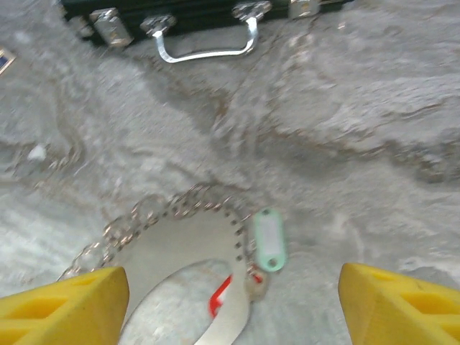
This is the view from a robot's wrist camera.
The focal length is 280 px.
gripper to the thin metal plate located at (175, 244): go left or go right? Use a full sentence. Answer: The thin metal plate located at (175, 244) lies to the gripper's left.
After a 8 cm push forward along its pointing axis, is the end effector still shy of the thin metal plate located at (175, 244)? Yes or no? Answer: Yes.
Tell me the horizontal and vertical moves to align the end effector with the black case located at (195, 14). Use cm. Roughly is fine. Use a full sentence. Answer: For a straight-on approach to the black case located at (195, 14), shift the end effector 4 cm left and 10 cm up.
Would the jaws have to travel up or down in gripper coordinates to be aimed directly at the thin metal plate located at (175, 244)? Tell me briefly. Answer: It's down in the gripper's frame.
